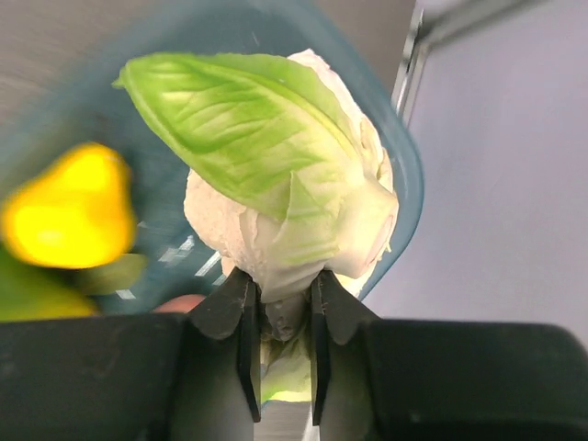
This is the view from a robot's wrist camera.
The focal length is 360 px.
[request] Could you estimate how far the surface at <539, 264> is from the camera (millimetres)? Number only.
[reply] 247
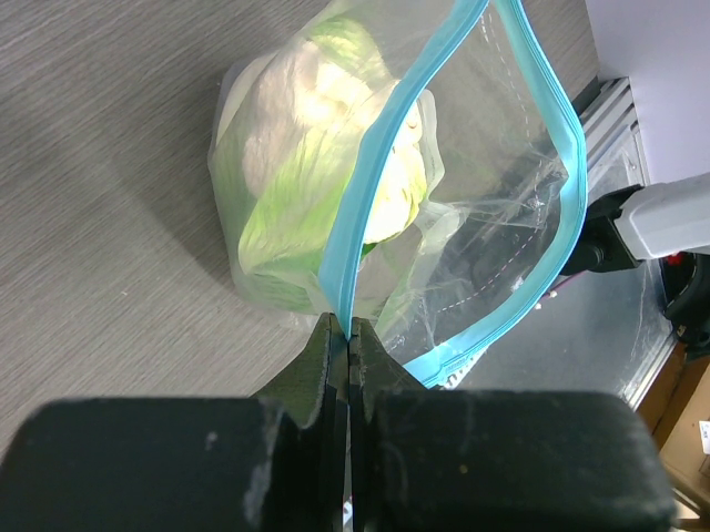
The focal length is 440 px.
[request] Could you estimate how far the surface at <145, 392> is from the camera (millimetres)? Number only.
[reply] 333
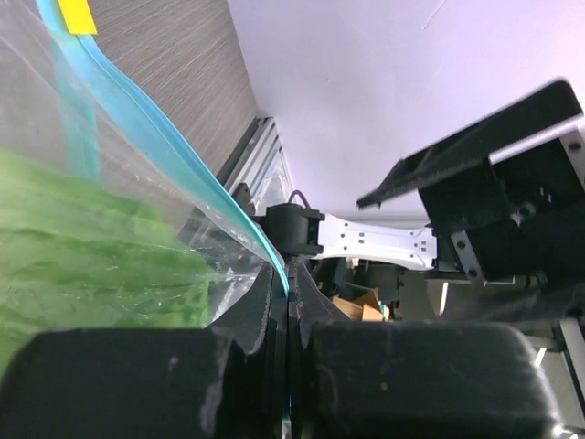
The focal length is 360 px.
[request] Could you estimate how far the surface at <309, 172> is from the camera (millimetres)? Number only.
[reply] 845
